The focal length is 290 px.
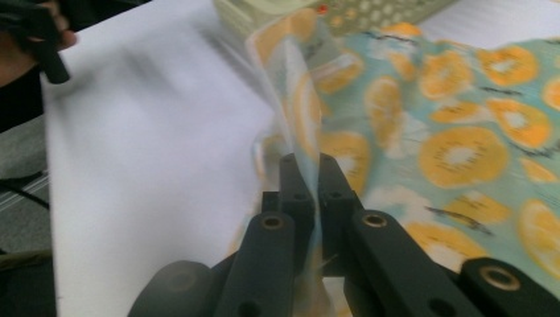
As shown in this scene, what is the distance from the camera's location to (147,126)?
0.929 ft

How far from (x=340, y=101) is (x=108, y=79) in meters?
0.29

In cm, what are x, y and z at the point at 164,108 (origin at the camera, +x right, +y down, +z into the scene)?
(-11.8, -5.1, 29.5)

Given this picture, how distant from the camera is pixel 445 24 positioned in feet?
0.95

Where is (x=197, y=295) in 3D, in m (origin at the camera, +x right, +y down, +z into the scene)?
(-0.015, 0.024, 0.051)

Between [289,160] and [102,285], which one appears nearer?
[289,160]

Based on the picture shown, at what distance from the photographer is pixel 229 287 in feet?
0.16

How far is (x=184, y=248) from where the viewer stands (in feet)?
0.66

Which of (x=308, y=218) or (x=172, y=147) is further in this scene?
(x=172, y=147)

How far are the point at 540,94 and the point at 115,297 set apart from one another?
12.93 inches

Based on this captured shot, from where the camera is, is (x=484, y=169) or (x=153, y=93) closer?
(x=484, y=169)

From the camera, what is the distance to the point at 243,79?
0.978ft

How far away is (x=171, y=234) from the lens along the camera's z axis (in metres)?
0.21

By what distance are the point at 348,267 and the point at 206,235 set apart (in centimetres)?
14.9

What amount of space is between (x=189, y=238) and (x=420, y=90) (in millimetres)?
210

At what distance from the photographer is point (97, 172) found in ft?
0.85

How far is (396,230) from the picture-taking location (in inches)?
2.57
